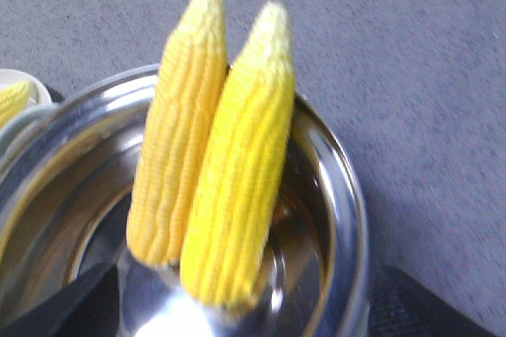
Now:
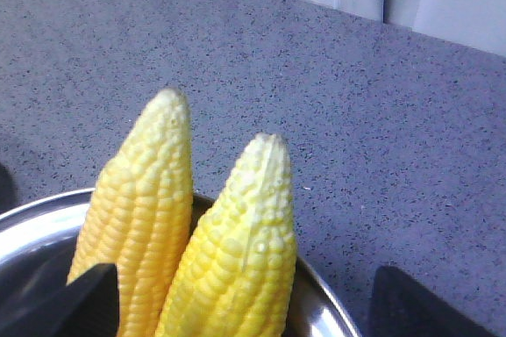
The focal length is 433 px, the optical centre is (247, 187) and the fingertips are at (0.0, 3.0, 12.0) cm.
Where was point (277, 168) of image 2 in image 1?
[283, 22]
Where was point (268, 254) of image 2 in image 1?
[278, 76]
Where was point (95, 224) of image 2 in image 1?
[167, 69]
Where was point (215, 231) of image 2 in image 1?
[245, 61]
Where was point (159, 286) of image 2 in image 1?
[208, 114]
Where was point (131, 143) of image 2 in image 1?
[189, 15]
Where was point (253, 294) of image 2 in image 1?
[269, 101]
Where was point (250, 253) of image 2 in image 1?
[267, 74]
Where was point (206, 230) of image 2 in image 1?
[240, 63]
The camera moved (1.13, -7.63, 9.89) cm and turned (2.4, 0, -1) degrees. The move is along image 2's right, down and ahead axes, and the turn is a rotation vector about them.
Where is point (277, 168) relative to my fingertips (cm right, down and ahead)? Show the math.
Same point in image 1: (283, 22)
Lens distortion: small
Corrected for the turn = (283, 22) rotated by (-2.4, 0, 1) degrees = (285, 43)
Disparity in y = 43 - 168 = -125 px
Pixels from centre = 43 - 187 = -144 px
Depth = (focal length × move down - pixels from centre × move ahead) / disparity = (433 × (-7.63) - (-144) × 9.89) / (-125) = (-3303.79 - (-1424.16)) / (-125) = -1879.63 / (-125) = 15.0 cm
Right of the camera = (x - centre x) × depth / focal length = (277 - 247) × 15.0 / 433 = 1.0 cm
Down from the camera = (y - centre y) × depth / focal length = (168 - 187) × 15.0 / 433 = -0.7 cm
From the fingertips = (right, down, depth) - fingertips = (1.0, -0.7, 15.0) - (0.0, 3.0, 12.0) = (1.0, -3.7, 3.0) cm
Is that point where the fingertips would close? no
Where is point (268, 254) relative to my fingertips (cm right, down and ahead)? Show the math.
Same point in image 1: (278, 76)
Lens distortion: small
Corrected for the turn = (278, 76) rotated by (-2.4, 0, 1) degrees = (279, 96)
Disparity in y = 96 - 254 = -158 px
Pixels from centre = 96 - 187 = -91 px
Depth = (focal length × move down - pixels from centre × move ahead) / disparity = (433 × (-7.63) - (-91) × 9.89) / (-158) = (-3303.79 - (-899.99)) / (-158) = -2403.8 / (-158) = 15.2 cm
Right of the camera = (x - centre x) × depth / focal length = (268 - 247) × 15.2 / 433 = 0.7 cm
Down from the camera = (y - centre y) × depth / focal length = (254 - 187) × 15.2 / 433 = 2.4 cm
From the fingertips = (right, down, depth) - fingertips = (0.7, 2.4, 15.2) - (0.0, 3.0, 12.0) = (0.7, -0.6, 3.2) cm
Is that point where the fingertips would close? no
